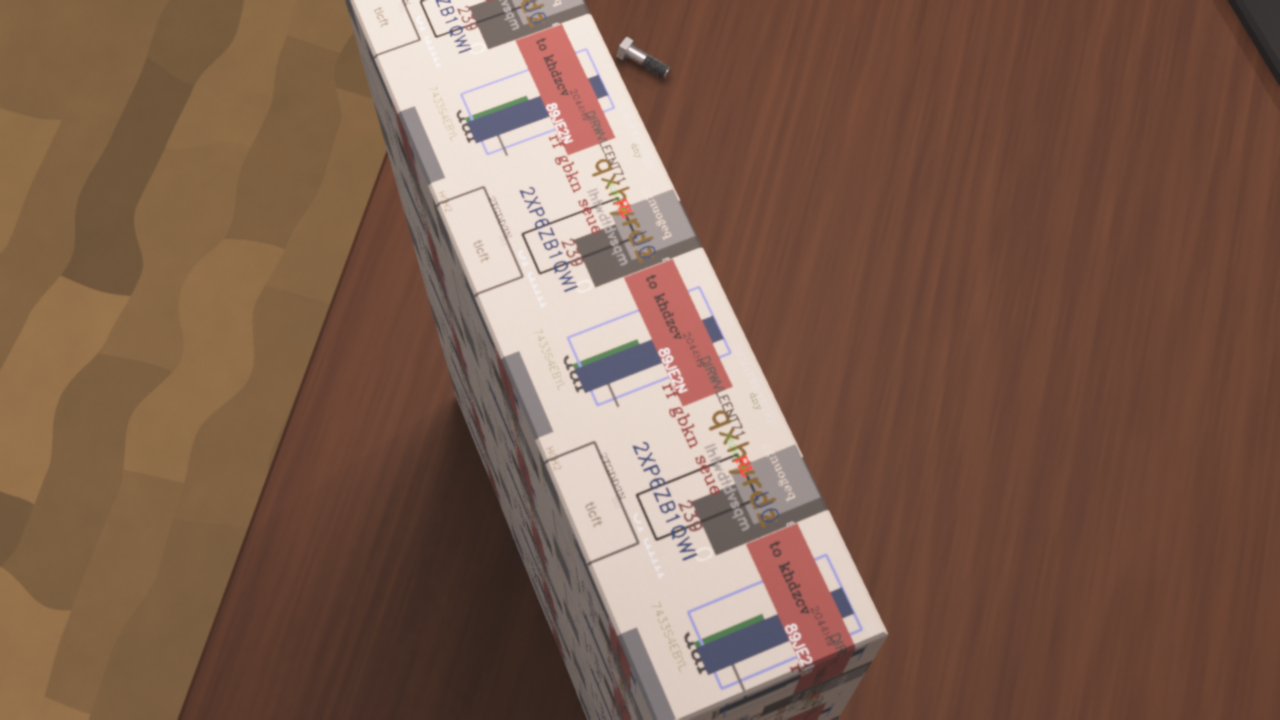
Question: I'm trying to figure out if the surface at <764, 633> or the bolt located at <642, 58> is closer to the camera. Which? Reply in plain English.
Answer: The surface at <764, 633> is nearer the lens.

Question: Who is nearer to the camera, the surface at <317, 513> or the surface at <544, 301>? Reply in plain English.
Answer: Closer: the surface at <544, 301>

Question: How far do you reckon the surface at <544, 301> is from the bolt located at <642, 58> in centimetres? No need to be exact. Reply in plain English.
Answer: About 37 cm, straight-line.

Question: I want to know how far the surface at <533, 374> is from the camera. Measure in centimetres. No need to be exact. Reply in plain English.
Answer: Its depth is about 37 cm.

